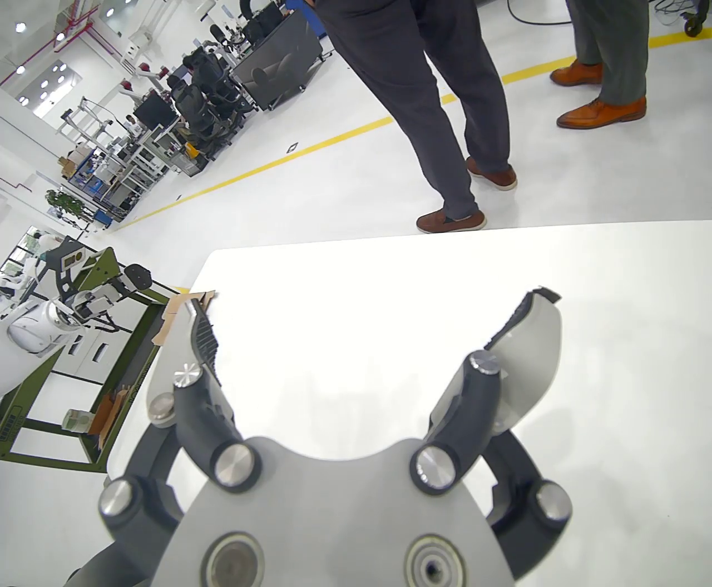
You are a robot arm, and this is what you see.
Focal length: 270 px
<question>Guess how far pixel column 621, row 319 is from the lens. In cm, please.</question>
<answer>22.1 centimeters</answer>
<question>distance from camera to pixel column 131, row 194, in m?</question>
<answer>3.944 meters</answer>
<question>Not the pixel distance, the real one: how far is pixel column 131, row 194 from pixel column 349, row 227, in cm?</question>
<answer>427.8 centimeters</answer>
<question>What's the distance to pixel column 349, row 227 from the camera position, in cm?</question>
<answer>145.0 centimeters</answer>
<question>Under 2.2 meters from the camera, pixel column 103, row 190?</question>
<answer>nope</answer>
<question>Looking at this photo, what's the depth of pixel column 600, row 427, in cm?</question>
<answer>19.6 centimeters</answer>
